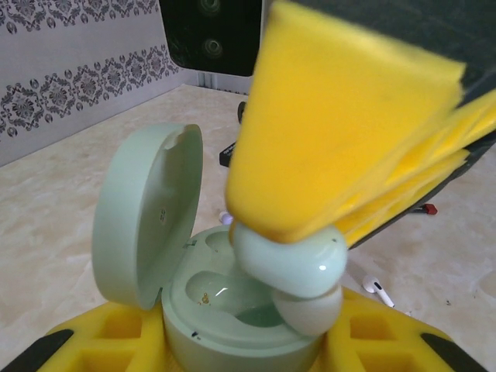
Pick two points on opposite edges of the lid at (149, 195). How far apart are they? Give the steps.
Physical size: about 3.8 cm
Opposite edges: (123, 303), (167, 124)
Apparent size = sqrt((167 - 123)^2 + (303 - 124)^2) = 184 px
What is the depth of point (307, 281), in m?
0.051
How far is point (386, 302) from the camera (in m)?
0.261
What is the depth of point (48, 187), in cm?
40.9
